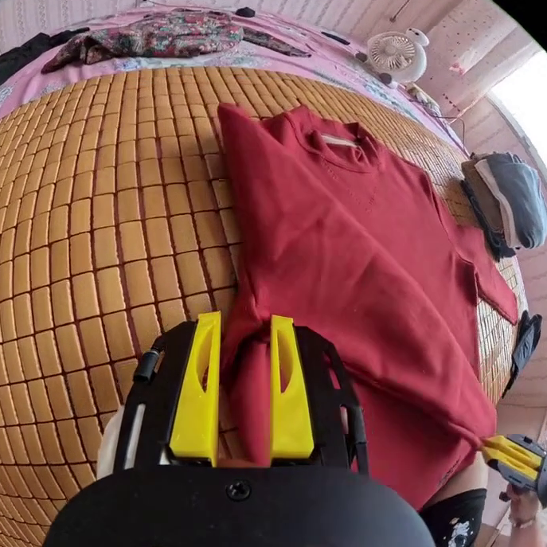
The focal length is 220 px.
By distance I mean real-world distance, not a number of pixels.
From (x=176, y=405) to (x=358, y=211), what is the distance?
30.0 centimetres

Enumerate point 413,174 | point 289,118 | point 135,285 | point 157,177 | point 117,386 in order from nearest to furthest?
point 117,386 < point 135,285 < point 157,177 < point 289,118 < point 413,174

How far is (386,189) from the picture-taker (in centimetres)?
33.4

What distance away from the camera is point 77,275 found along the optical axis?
15.7 centimetres

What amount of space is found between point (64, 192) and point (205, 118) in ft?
0.686

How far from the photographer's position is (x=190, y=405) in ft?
0.209

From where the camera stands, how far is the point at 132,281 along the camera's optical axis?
17.5 centimetres

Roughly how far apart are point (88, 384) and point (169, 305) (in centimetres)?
10.3

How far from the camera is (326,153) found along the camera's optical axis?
296 millimetres

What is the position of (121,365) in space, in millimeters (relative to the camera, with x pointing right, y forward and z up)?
(-126, 147, -73)

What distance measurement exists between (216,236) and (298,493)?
210 millimetres

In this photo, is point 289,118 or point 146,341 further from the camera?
point 289,118

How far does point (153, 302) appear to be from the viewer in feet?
0.576

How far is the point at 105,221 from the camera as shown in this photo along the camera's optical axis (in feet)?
0.598

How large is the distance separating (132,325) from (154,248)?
0.244 feet

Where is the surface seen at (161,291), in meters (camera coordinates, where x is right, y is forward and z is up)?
(-0.099, 0.181, -0.014)

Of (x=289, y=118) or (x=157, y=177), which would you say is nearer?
(x=157, y=177)

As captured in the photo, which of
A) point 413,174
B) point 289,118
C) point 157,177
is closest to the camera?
point 157,177

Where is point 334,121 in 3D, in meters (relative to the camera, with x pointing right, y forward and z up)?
(0.108, 0.340, 0.265)

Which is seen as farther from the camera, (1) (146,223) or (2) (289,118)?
(2) (289,118)

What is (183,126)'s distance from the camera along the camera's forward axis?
0.258 metres

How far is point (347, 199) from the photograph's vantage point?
288 millimetres

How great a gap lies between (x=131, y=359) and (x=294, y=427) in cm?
15.7
